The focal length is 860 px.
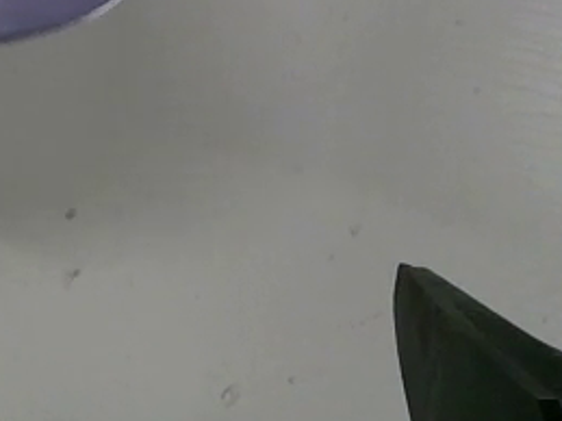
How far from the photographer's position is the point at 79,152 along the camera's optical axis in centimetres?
38.1

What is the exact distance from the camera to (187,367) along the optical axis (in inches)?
13.94

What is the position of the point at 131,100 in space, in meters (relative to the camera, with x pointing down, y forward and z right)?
(-0.049, 0.375, -0.067)

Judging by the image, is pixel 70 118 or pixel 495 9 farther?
pixel 70 118

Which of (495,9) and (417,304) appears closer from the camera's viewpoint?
(417,304)

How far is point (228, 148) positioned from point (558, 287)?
13.9cm

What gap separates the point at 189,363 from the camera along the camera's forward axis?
35.4 centimetres

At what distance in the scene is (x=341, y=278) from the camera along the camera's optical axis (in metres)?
0.338

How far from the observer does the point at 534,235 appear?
31.9 cm

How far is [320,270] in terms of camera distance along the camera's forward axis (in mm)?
342

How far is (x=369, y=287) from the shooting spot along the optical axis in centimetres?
33.5

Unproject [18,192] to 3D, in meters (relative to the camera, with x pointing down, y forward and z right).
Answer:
(-0.009, 0.388, -0.121)

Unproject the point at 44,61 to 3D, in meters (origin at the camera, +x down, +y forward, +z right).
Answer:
(-0.069, 0.392, -0.111)

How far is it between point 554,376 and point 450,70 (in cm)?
25.1

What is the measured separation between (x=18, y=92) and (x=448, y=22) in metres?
0.198

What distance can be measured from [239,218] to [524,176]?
112 millimetres

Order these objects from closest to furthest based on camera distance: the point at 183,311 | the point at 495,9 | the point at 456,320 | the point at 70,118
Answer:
the point at 456,320, the point at 495,9, the point at 183,311, the point at 70,118

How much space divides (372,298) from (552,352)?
0.228 m

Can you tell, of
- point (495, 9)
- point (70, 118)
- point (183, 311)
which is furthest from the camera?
point (70, 118)

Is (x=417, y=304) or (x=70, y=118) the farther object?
(x=70, y=118)

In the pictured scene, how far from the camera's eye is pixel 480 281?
1.060 feet

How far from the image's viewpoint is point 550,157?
32.0cm

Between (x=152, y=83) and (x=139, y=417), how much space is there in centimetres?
14.3
